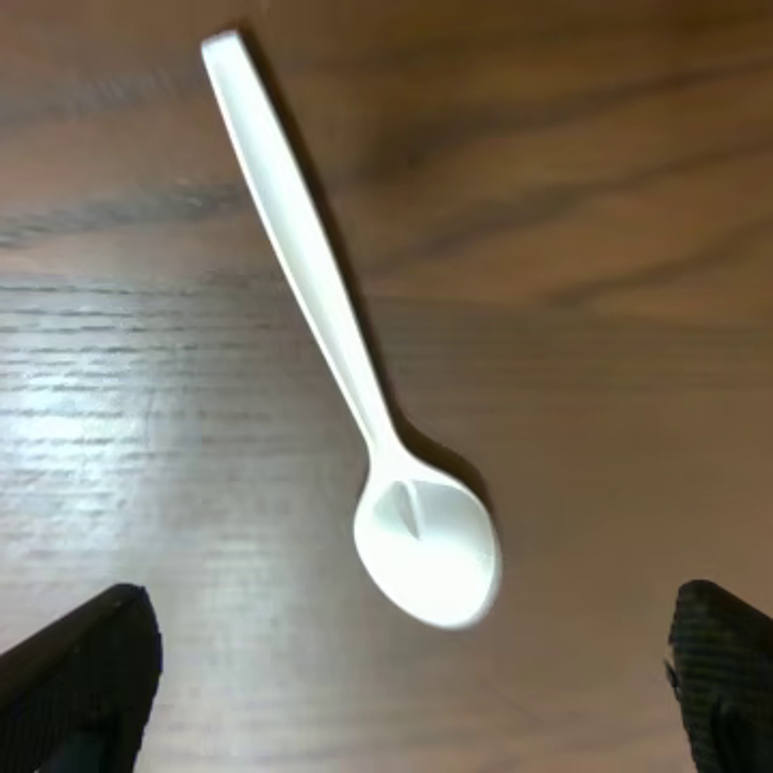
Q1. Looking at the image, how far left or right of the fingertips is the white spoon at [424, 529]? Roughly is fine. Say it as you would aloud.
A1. six millimetres to the right

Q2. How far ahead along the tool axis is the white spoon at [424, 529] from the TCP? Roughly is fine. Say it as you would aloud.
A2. eighty-five millimetres

